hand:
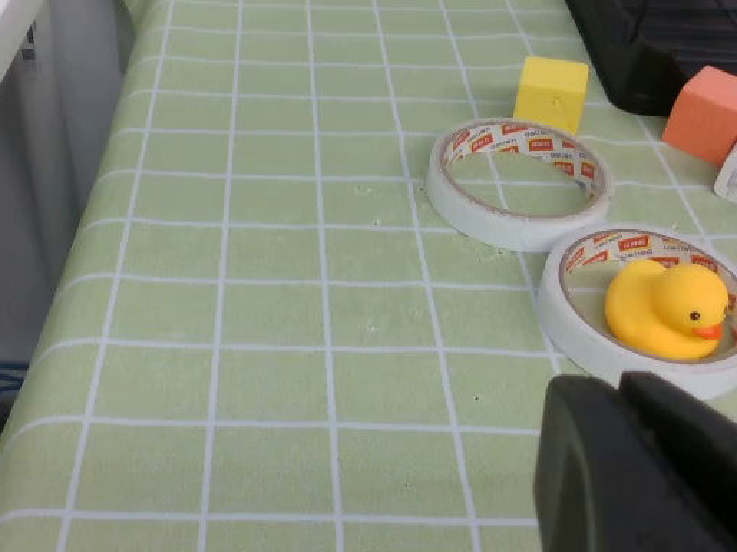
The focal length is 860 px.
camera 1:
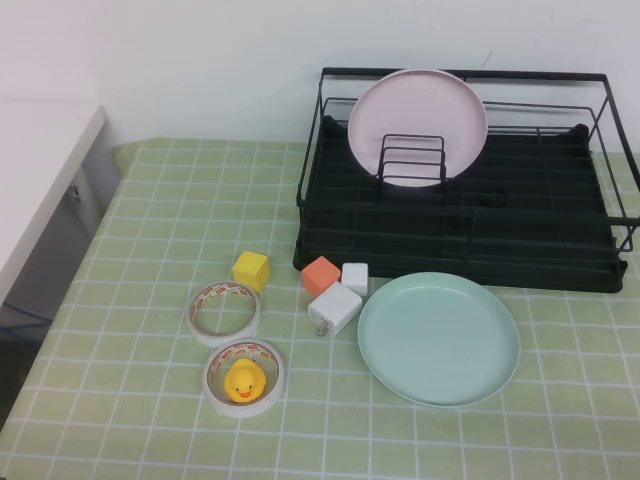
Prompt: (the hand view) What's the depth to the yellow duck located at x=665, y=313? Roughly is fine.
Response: roughly 14 in

